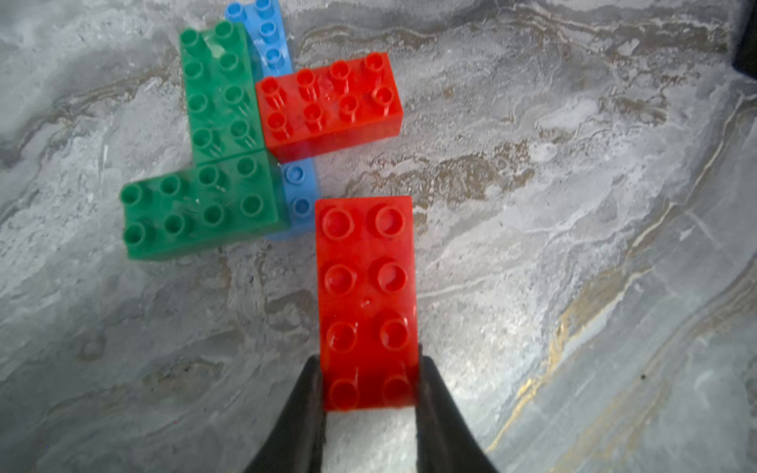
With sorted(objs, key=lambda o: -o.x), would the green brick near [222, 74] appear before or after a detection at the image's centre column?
After
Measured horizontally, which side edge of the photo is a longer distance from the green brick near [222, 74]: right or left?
Right
